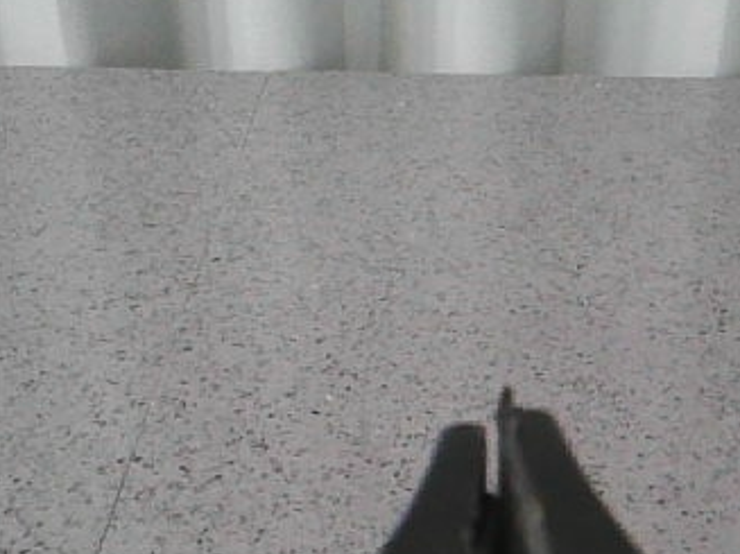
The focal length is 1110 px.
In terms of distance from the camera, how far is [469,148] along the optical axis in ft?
1.94

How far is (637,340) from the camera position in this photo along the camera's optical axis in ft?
1.46

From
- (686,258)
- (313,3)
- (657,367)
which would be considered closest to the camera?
(657,367)

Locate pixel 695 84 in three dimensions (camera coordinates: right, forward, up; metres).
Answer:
(0.198, 0.659, 0.117)

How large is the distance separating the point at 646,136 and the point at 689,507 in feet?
0.92

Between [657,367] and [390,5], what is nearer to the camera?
[657,367]

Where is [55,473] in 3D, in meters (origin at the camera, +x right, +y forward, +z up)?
(-0.104, 0.392, -0.065)

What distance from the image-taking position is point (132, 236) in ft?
1.71

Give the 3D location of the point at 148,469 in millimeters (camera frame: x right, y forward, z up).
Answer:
(-74, 393, -64)

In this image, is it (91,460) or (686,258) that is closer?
(91,460)

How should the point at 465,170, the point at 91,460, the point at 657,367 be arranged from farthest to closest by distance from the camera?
the point at 465,170, the point at 657,367, the point at 91,460

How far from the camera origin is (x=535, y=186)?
555 mm

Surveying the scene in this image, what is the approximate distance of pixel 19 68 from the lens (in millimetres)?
680

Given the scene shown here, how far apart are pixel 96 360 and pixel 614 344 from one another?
0.20 m

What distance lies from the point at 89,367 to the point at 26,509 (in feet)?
0.24

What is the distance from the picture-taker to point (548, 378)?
427 millimetres

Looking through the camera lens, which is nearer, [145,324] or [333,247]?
[145,324]

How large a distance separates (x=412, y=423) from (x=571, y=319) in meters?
0.09

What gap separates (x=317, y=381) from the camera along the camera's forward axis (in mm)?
430

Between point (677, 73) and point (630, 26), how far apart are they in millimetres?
42

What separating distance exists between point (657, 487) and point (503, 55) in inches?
14.15

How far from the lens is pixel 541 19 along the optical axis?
0.67 meters

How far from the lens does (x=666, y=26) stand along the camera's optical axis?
0.66m
